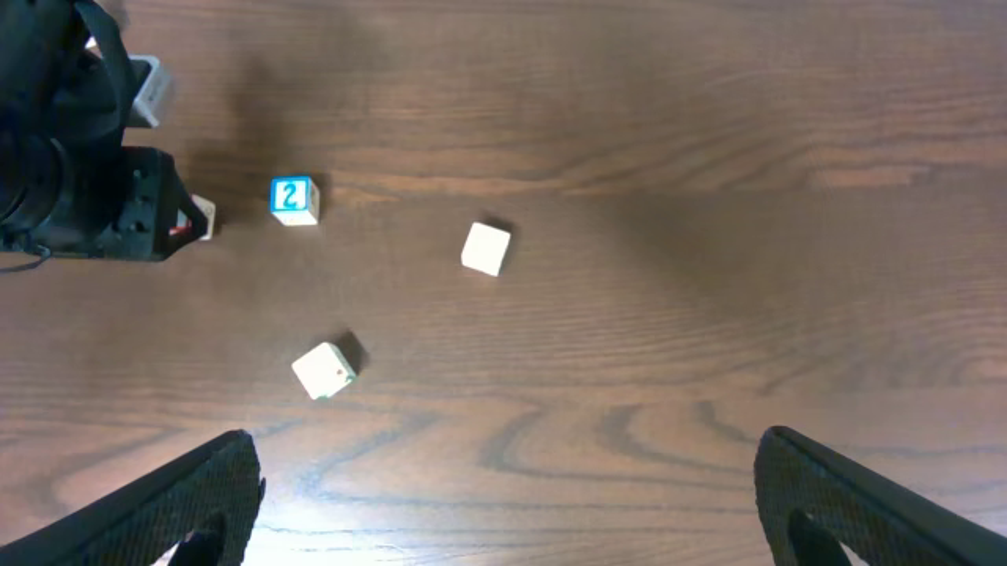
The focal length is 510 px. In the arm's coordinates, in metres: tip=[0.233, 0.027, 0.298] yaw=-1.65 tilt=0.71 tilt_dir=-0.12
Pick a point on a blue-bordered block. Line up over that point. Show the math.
Blue-bordered block: at (295, 206)
Spot straight below the gripper: (486, 437)
Offset right in the image ≈ -0.152 m
Offset up in the image ≈ 0.173 m
Image right, in the arm's axes = (cos(yaw), sin(yaw)) = (cos(-1.65), sin(-1.65)) = (-0.079, -0.997)
Image up, in the arm's axes = (-sin(yaw), cos(yaw)) = (0.997, -0.079)
Move = offset right × image right + offset up × image up = -0.152 × (-0.079, -0.997) + 0.173 × (0.997, -0.079) = (0.184, 0.138) m
Target = tip + move = (0.233, 0.027) + (0.184, 0.138) = (0.417, 0.165) m
Distance to move = √(0.184² + 0.138²) = 0.230 m
Already lined up (within 0.02 m)? 0.230 ≥ 0.02, so no
